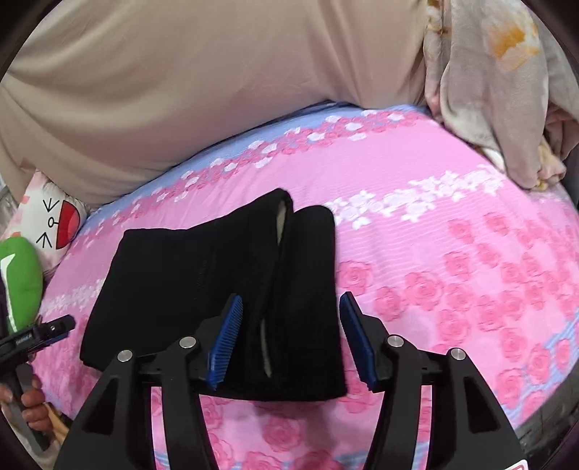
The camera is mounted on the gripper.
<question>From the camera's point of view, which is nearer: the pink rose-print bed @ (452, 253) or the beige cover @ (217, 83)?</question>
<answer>the pink rose-print bed</answer>
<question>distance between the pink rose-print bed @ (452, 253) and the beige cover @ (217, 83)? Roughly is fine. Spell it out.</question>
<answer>four hundred ninety-seven millimetres</answer>
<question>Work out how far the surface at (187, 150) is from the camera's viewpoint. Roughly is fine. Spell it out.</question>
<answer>five hundred sixteen millimetres</answer>
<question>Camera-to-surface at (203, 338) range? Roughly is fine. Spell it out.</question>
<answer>eighty-one millimetres</answer>
